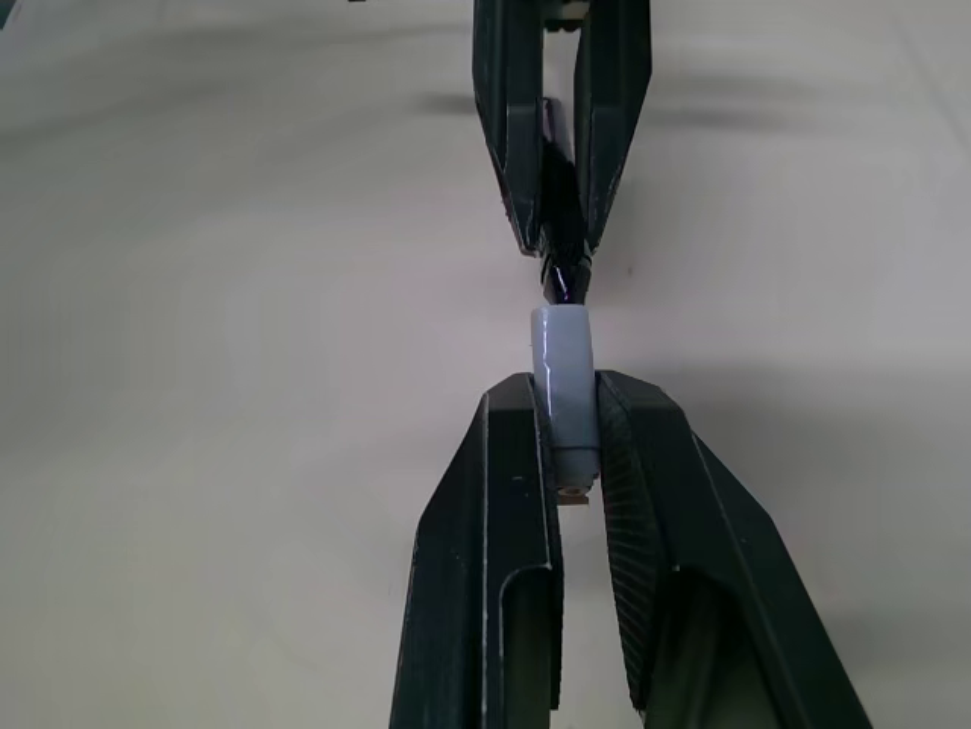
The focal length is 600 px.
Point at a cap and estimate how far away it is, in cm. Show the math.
Location: (560, 366)
Edge pixels: (557, 304), (575, 495)
Size in pixels = √((575 − 557)² + (495 − 304)²) = 192 px
Actual size ≈ 3.1 cm
Distance from the camera = focal length × actual size / size in pixels = 600 × 3.1 / 192 = 9.7 cm
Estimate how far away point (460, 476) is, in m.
0.072
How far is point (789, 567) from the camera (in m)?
0.061
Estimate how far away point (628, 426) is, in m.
0.075
